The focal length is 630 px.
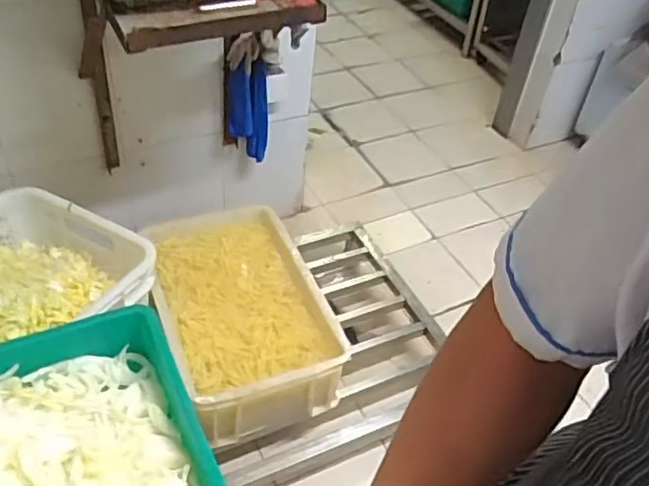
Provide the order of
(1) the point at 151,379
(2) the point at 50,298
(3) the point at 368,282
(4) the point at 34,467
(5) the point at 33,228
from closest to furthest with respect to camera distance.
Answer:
(4) the point at 34,467
(1) the point at 151,379
(2) the point at 50,298
(5) the point at 33,228
(3) the point at 368,282

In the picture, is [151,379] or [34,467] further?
[151,379]

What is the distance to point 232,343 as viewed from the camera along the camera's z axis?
1.443 meters

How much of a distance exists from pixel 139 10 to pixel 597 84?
1765 mm

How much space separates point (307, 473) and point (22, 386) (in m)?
0.885

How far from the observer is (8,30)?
1431 mm

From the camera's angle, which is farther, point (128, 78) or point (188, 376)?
point (128, 78)

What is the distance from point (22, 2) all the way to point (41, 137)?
0.366 metres

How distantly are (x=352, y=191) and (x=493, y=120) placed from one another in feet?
2.742

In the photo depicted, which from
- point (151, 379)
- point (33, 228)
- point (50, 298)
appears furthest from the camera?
point (33, 228)

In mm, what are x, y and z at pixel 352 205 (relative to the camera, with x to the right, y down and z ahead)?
(100, -134, 2262)

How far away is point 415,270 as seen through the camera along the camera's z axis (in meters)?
2.076

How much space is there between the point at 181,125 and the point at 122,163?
0.197 m

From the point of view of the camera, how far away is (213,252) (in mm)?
1625

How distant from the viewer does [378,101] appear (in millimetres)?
2899

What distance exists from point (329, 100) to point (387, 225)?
3.036 ft

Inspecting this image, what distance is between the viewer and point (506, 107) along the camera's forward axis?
2.694 meters

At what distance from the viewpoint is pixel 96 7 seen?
1.314 metres

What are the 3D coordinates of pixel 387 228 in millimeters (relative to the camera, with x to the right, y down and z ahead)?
(220, -52, 2201)

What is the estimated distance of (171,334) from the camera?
4.693ft

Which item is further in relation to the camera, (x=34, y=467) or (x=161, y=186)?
(x=161, y=186)

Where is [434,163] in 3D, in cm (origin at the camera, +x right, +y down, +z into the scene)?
(44.1, -31.8, 253.1)

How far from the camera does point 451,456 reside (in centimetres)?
44.2
